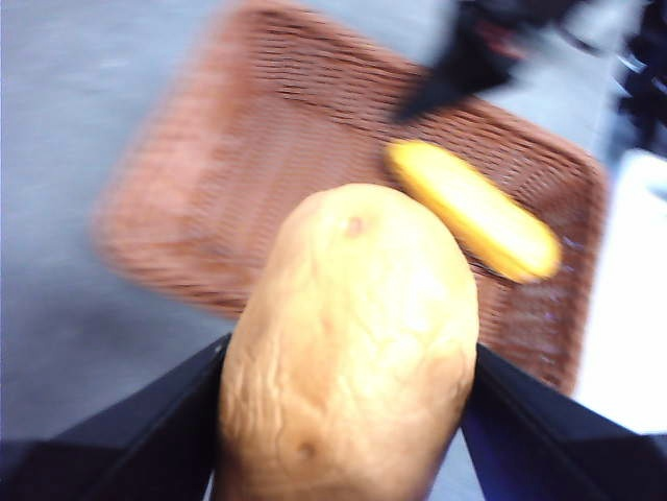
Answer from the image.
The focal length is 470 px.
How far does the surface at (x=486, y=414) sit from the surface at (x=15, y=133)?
Somewhere around 0.506 m.
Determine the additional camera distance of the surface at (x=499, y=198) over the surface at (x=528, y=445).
It's 0.258 m farther away.
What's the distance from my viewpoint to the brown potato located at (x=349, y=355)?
Approximately 0.101 m.
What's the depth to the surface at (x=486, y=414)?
Depth: 0.123 m.
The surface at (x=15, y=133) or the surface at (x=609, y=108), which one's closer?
The surface at (x=15, y=133) is in front.
